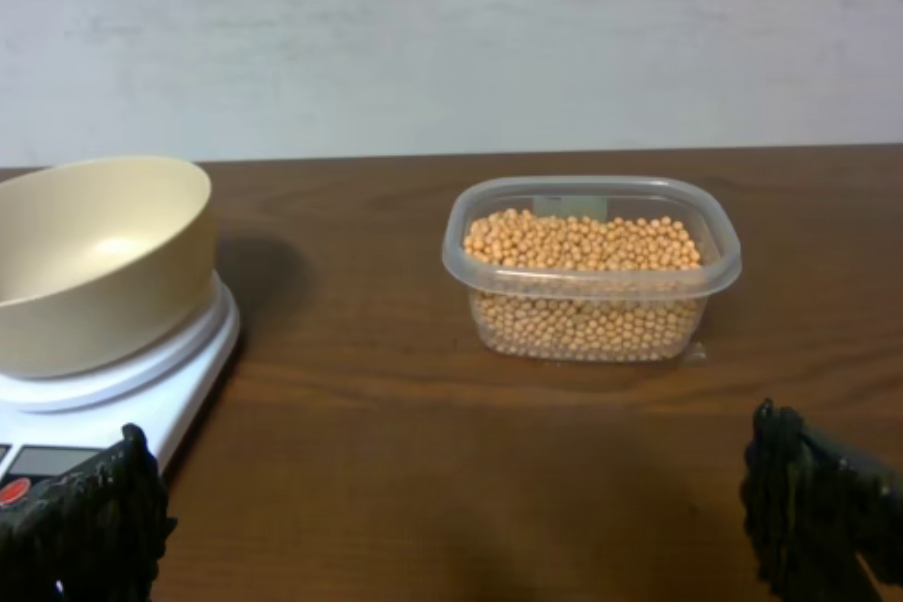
How far must the end effector move forward until its tips are level with the bowl @ column 52, row 271?
A) 123.5 cm
B) 27.9 cm
C) 13.2 cm
D) 58.6 cm
B
How much lateral travel brings the tool tip in line with the scale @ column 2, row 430?
A) right by 22.9 cm
B) left by 22.9 cm
B
Should you shift left or right to be lined up with the bowl @ column 52, row 271?
A) left
B) right
A
Compute the distance along the gripper's forward axis from the finger tips to the scale.
A) 31.6 cm
B) 17.1 cm
C) 107.5 cm
D) 58.3 cm
B
